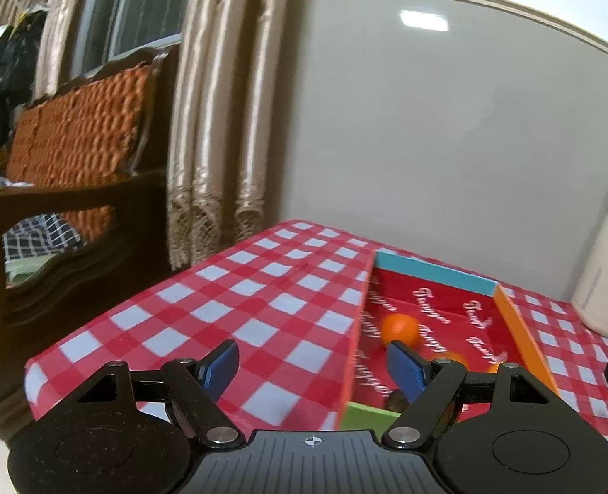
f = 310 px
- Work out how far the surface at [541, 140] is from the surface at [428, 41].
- Roughly 27.3 centimetres.
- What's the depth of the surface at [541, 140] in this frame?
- That's 40.9 centimetres.
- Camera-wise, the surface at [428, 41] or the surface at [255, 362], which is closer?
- The surface at [255, 362], I think.
